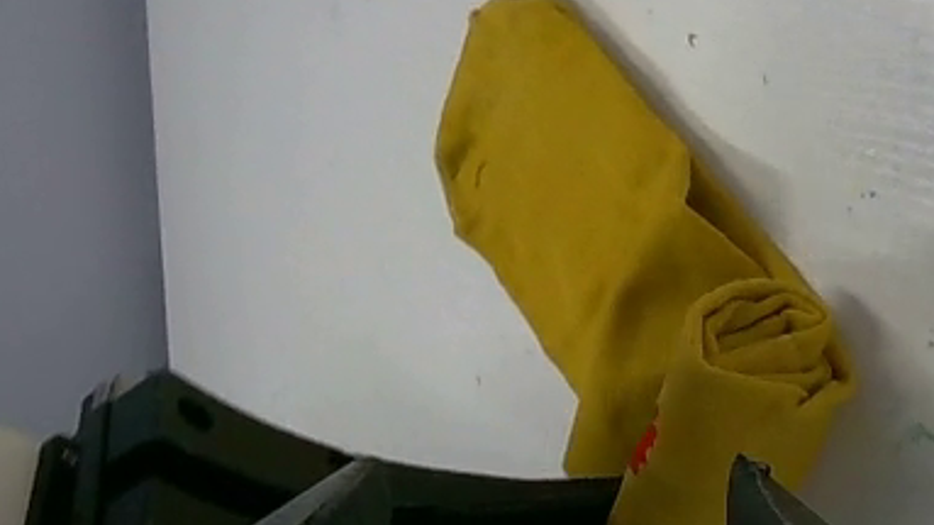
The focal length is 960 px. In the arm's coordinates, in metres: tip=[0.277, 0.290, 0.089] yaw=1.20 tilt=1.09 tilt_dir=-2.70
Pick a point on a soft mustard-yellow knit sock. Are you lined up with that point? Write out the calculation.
Soft mustard-yellow knit sock: pixel (701, 355)
Where the gripper would land if lowered vertically: (830, 422)
Offset right in the image: about -0.013 m
Offset up in the image: about 0.013 m
Image right, in the arm's axes = (cos(yaw), sin(yaw)) = (cos(1.20), sin(1.20)) = (0.362, 0.932)
Image up, in the arm's axes = (-sin(yaw), cos(yaw)) = (-0.932, 0.362)
Move = offset right * image right + offset up * image up = -0.013 * (0.362, 0.932) + 0.013 * (-0.932, 0.362) = (-0.017, -0.007) m
Goal = tip + move = (0.277, 0.290) + (-0.017, -0.007) = (0.260, 0.283) m
Distance to move = sqrt((-0.017)^2 + (-0.007)^2) = 0.018 m
Lined up (within 0.02 m)? 0.018 < 0.02, so yes
